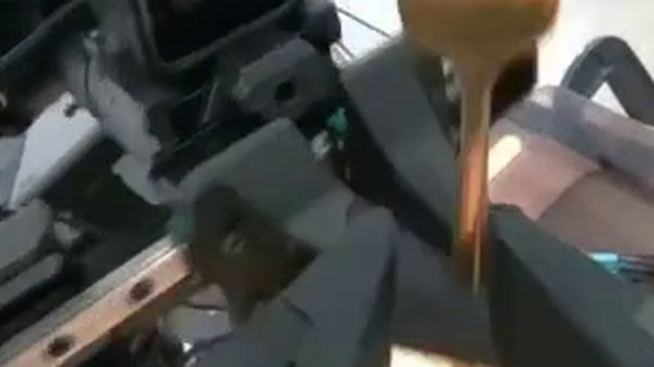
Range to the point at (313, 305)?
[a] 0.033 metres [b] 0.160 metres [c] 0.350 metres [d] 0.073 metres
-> d
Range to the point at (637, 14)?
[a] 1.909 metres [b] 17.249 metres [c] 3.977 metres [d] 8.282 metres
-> a
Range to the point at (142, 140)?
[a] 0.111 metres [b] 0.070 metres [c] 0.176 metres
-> c
